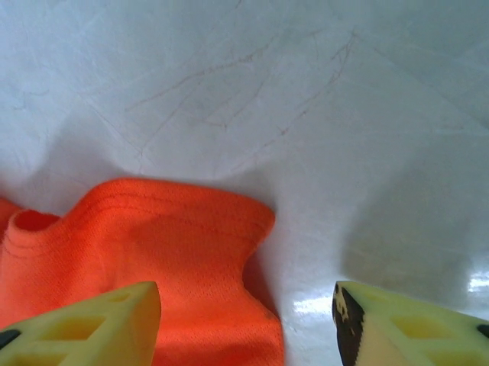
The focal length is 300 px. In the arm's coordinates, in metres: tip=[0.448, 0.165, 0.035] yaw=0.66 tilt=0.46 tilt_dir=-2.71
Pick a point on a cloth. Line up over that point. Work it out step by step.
Cloth: at (153, 229)
Going straight down, the gripper lands at: (269, 262)
Error right in the image ≈ -0.046 m
Error up in the image ≈ 0.007 m
Image right, in the arm's axes = (cos(yaw), sin(yaw)) = (cos(0.66), sin(0.66)) = (0.790, 0.613)
Image up, in the arm's axes = (-sin(yaw), cos(yaw)) = (-0.613, 0.790)
Move = error right × image right + error up × image up = -0.046 × (0.790, 0.613) + 0.007 × (-0.613, 0.790) = (-0.041, -0.023) m
Target = tip + move = (0.448, 0.165) + (-0.041, -0.023) = (0.407, 0.142) m
Length of the move = √((-0.041)² + (-0.023)²) = 0.047 m
Lined up to begin with (within 0.02 m)? 0.047 ≥ 0.02, so no
